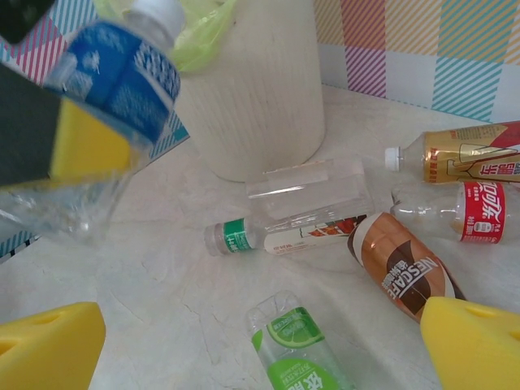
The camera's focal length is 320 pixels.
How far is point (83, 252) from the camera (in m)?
0.511
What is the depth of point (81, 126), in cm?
15.0
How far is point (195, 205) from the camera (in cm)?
51.2
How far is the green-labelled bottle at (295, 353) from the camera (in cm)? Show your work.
Actual size ~ 5.4 cm
Edge pixels: (267, 372), (323, 336)
Size in pixels = sqrt((323 - 267)**2 + (372 - 336)**2) = 67 px
Distance from the camera = focal length * actual size / size in pixels = 320 * 5.4 / 67 = 25.8 cm
